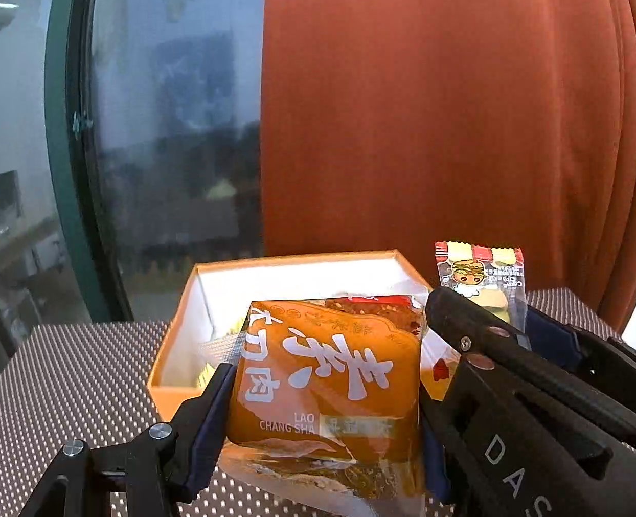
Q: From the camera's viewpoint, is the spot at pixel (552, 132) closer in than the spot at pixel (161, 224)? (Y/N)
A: Y
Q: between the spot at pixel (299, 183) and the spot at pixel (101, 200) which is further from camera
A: the spot at pixel (101, 200)
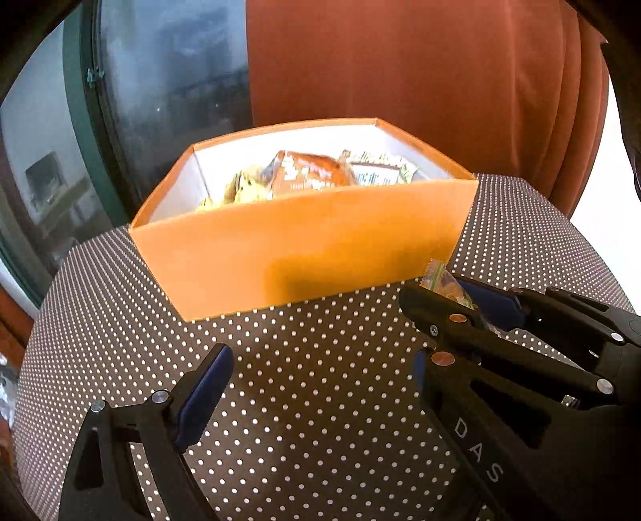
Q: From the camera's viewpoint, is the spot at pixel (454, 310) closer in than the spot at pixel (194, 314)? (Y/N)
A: Y
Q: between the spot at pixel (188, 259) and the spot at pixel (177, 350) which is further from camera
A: the spot at pixel (177, 350)
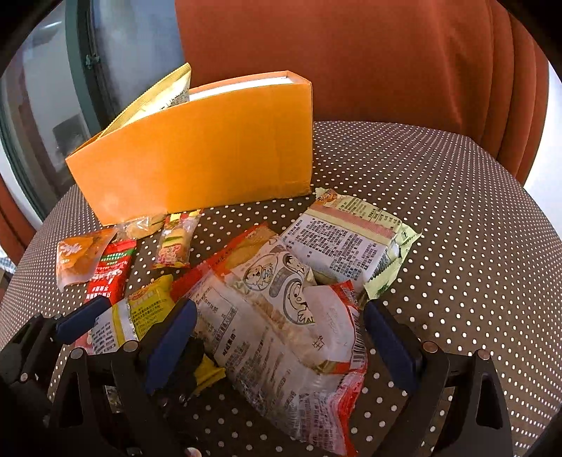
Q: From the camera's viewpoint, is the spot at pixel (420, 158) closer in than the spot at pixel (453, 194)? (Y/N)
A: N
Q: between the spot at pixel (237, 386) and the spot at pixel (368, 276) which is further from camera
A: the spot at pixel (368, 276)
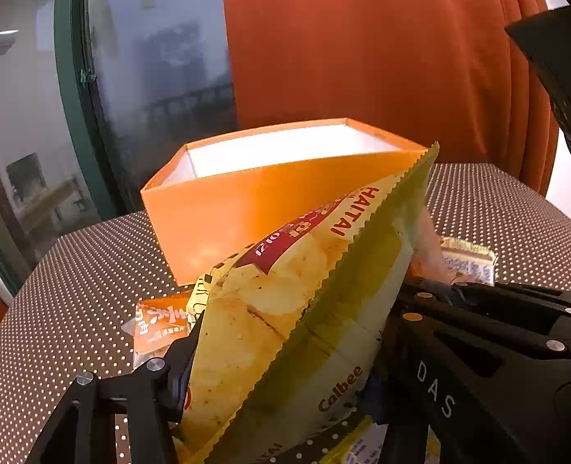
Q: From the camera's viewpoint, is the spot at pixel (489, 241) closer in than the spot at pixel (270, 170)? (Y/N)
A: N
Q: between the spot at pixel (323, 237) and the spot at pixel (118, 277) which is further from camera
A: the spot at pixel (118, 277)
